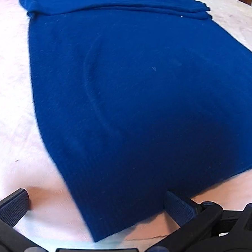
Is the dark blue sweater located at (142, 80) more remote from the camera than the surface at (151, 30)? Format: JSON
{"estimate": false}
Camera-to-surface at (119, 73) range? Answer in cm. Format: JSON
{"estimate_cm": 23.1}
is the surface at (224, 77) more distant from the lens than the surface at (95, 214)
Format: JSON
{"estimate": true}
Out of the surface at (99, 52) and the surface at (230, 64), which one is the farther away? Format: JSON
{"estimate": "surface at (230, 64)"}
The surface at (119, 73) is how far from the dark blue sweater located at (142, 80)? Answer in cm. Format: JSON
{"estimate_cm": 2.6}
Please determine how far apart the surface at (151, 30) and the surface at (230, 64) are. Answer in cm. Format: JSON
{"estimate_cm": 14.0}
